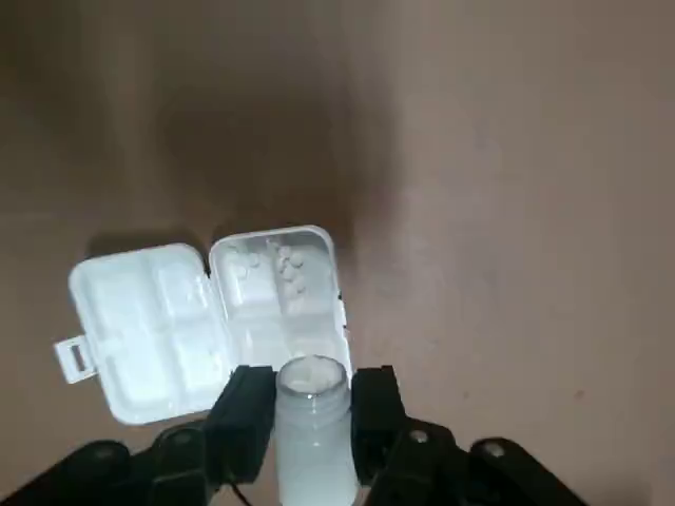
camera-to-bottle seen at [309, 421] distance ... 12.9 centimetres
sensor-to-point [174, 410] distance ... 26.1 centimetres
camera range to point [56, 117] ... 23.4 centimetres
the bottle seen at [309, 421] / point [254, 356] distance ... 13.2 centimetres
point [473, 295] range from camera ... 26.1 centimetres
